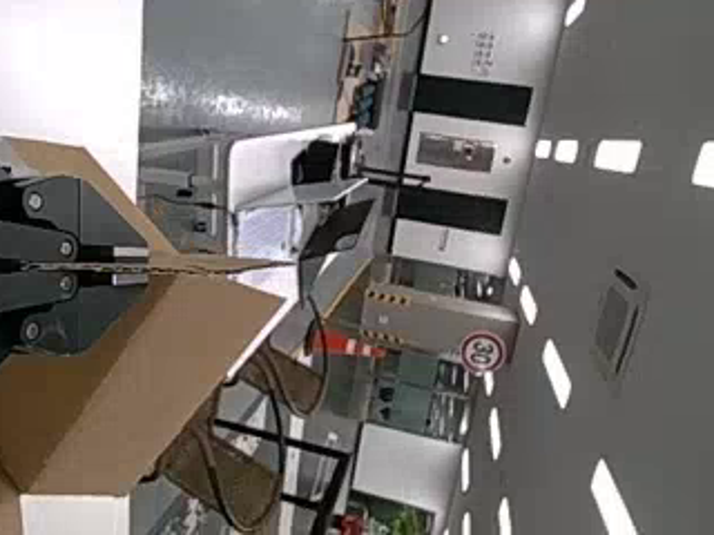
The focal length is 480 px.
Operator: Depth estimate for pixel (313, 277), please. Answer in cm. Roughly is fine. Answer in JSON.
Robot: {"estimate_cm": 185}
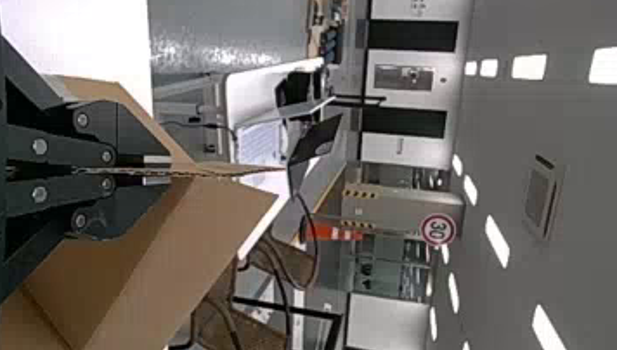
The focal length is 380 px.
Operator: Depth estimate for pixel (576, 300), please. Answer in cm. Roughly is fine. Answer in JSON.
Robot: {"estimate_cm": 290}
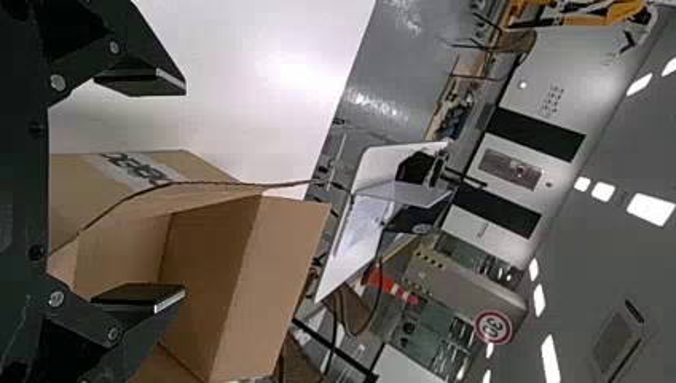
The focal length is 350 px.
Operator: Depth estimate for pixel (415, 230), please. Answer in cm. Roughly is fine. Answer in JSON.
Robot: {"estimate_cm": 154}
